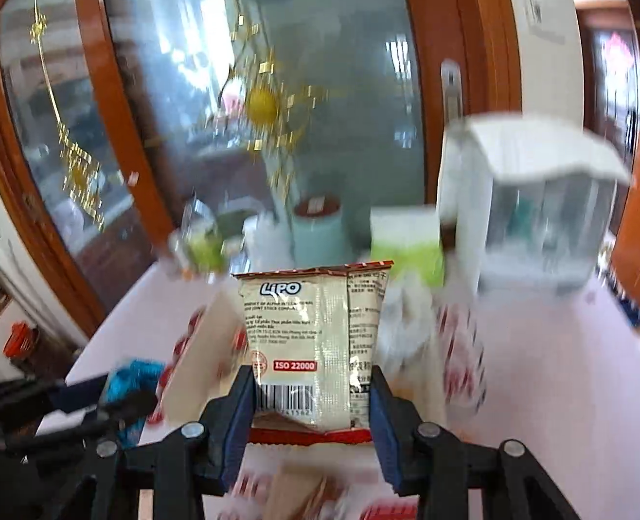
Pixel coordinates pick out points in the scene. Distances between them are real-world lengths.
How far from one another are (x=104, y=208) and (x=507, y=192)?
39.00 inches

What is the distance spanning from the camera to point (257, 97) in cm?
49.4

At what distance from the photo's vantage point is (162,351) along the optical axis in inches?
18.46

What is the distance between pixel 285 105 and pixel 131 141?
36.7 centimetres

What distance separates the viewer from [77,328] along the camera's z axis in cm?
106.5

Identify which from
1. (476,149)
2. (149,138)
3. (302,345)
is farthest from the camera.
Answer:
(149,138)

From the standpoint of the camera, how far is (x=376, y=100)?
47.8cm

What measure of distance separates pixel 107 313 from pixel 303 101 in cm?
115.5

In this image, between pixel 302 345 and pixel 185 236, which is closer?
pixel 302 345

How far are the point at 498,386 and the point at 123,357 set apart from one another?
2.114 ft

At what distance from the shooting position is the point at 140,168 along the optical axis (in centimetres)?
58.4

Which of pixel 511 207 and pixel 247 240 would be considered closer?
pixel 511 207

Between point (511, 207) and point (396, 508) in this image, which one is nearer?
point (396, 508)

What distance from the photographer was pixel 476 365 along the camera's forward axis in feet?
1.168

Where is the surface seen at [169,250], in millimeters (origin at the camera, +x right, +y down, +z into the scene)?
(-342, -30, 621)

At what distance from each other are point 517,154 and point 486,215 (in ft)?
0.312

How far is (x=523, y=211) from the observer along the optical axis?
1.153 feet

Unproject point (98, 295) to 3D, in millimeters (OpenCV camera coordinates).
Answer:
(-918, 121, 979)

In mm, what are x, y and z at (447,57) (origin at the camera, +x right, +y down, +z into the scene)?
(218, -356, 391)

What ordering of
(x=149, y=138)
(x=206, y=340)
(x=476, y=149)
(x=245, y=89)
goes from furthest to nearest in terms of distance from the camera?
(x=149, y=138) > (x=245, y=89) > (x=206, y=340) > (x=476, y=149)

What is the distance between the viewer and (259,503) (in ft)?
0.807

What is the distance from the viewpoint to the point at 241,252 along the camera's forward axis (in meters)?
0.607
